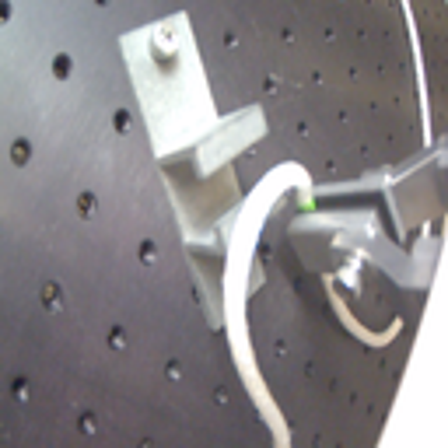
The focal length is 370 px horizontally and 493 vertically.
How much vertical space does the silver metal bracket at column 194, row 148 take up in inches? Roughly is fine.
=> 1 inch.
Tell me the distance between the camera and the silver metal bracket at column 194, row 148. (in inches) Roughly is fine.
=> 4 inches.
